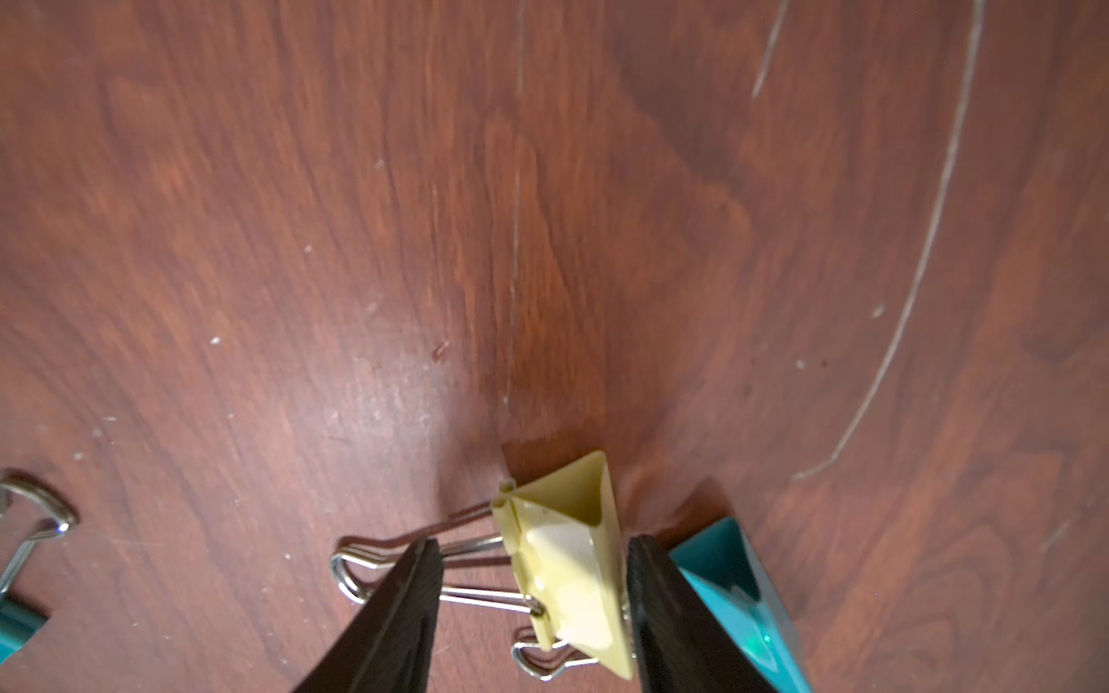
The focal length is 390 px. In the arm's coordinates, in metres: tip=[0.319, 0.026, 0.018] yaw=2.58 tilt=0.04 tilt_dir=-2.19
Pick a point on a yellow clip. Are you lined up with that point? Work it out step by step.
Yellow clip: pixel (570, 570)
Where the gripper would land: (540, 562)
Error right in the image ≈ 0.007 m
Error up in the image ≈ 0.006 m (measured in the arm's xy plane; from this camera angle, the point appears below the landing spot)
Image right, in the arm's axes = (cos(yaw), sin(yaw)) = (cos(2.58), sin(2.58)) = (-0.846, 0.533)
Image up, in the arm's axes = (-sin(yaw), cos(yaw)) = (-0.533, -0.846)
Move = error right · image right + error up · image up = 0.007 · (-0.846, 0.533) + 0.006 · (-0.533, -0.846) = (-0.009, -0.001) m
Goal = tip + move = (0.319, 0.026) + (-0.009, -0.001) = (0.310, 0.025) m
Distance to move = √((-0.009)² + (-0.001)²) = 0.009 m
Lined up (within 0.02 m)? 0.009 < 0.02, so yes
